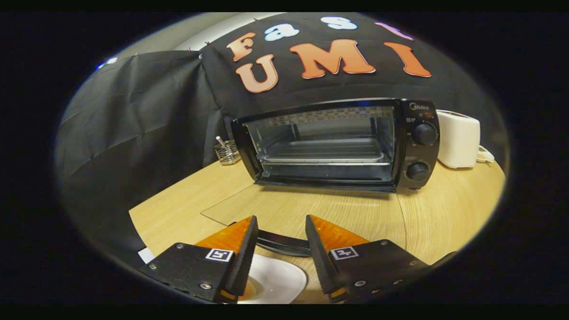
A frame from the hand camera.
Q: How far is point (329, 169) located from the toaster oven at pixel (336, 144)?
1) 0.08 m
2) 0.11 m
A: 2)
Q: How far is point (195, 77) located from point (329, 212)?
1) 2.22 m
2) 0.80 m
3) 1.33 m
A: 3)
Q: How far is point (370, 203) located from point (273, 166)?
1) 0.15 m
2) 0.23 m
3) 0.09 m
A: 2)
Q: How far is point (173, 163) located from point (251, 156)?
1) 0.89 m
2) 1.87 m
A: 1)
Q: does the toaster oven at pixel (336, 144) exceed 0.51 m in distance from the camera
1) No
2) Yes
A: 1)
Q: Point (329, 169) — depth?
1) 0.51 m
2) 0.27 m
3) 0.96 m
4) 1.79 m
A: 2)
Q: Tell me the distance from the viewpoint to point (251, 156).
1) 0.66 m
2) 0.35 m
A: 2)
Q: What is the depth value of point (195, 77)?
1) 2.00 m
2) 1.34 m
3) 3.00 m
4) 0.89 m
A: 4)
